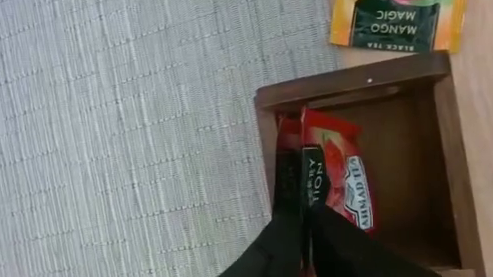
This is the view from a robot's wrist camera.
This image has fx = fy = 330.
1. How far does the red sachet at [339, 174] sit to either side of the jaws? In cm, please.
right 1.5
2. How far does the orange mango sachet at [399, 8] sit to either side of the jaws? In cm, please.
right 5.6
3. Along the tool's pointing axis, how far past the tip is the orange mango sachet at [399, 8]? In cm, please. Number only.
8.6
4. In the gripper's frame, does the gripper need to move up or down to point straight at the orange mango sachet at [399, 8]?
up
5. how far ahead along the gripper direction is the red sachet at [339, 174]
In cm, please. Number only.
1.5
